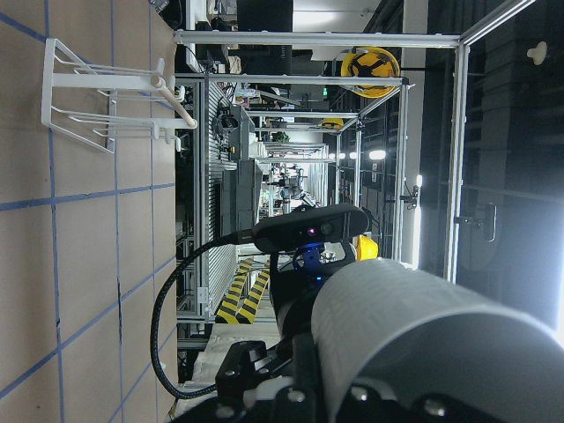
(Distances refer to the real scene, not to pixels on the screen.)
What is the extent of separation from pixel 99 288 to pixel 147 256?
0.943 feet

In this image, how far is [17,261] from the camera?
550 mm

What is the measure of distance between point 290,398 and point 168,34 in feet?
4.34

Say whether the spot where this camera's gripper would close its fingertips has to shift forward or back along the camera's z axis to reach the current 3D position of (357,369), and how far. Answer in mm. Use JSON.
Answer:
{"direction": "back", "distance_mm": 48}

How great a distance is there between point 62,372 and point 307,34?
1.11 meters

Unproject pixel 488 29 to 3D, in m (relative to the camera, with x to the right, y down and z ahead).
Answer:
(0.566, -0.510, 1.130)

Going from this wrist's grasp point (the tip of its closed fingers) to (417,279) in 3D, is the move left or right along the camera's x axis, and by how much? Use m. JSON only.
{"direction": "right", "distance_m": 0.036}

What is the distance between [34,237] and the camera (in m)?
0.59

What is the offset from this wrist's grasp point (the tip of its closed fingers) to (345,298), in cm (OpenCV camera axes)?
(1.1, -2.5, -0.3)

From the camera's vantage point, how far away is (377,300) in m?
0.14

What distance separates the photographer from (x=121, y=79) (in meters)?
0.60

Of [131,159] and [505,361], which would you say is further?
[131,159]

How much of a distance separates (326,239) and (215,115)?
75.47 inches

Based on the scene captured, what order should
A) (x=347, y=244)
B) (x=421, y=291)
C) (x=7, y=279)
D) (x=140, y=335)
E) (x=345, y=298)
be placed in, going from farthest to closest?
(x=140, y=335)
(x=7, y=279)
(x=347, y=244)
(x=345, y=298)
(x=421, y=291)

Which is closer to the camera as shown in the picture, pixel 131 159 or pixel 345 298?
pixel 345 298

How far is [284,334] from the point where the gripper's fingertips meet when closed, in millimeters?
96

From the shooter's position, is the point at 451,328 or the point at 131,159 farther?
the point at 131,159

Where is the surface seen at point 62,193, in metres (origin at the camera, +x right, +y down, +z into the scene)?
(-0.359, -0.032, 0.660)

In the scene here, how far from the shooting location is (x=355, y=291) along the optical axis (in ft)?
0.52

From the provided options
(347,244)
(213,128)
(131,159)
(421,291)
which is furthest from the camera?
(213,128)

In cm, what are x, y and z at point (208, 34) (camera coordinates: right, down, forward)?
(-23.6, -55.4, 126.9)

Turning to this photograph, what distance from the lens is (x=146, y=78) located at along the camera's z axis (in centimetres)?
59.9

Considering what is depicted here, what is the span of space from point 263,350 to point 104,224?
68.8cm

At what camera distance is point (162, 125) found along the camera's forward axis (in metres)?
0.78

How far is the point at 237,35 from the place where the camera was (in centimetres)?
127.7

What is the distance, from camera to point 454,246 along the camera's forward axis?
4.467ft

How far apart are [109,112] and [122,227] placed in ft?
0.82
